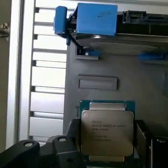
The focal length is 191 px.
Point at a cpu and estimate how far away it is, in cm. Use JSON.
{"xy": [107, 129], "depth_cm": 13.7}
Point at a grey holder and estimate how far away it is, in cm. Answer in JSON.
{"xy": [150, 78], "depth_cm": 27.1}
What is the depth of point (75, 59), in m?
0.273
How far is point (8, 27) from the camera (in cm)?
109.2
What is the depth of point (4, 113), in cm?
113.5
